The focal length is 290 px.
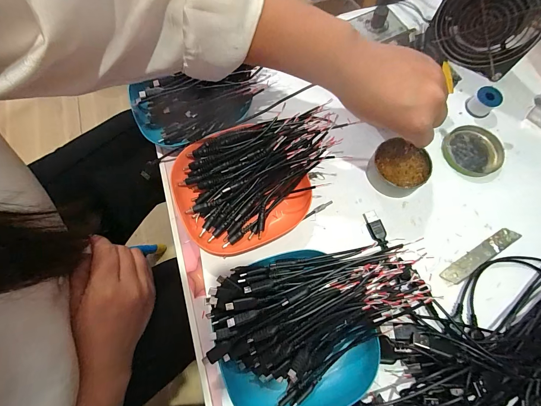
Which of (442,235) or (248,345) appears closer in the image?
(248,345)

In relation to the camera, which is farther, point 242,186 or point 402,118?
point 242,186

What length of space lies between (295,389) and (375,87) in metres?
0.276

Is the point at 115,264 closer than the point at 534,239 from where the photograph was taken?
Yes

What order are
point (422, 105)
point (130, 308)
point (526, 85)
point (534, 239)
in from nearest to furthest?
point (422, 105), point (130, 308), point (534, 239), point (526, 85)

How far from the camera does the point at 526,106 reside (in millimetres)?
377

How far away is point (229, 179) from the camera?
315 millimetres

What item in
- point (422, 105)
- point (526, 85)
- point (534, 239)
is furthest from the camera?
point (526, 85)

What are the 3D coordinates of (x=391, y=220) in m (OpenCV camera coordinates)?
(0.137, 0.020, 0.325)

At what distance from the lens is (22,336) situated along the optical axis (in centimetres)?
21.9

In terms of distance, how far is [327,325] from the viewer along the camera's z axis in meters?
0.253

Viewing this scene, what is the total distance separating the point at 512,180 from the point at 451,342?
8.46 inches

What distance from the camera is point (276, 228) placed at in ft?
1.054

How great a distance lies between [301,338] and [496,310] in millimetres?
206

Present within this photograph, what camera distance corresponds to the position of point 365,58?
0.787ft

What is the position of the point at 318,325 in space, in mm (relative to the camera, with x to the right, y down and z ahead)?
(43, 108, 253)

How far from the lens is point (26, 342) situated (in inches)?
8.62

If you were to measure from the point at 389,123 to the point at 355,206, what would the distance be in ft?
0.355

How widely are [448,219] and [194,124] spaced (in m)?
0.320

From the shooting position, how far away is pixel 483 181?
341 mm

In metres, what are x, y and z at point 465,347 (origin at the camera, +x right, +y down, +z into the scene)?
(0.173, 0.128, 0.253)

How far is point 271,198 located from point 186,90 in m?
0.173

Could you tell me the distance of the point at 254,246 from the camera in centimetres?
31.5
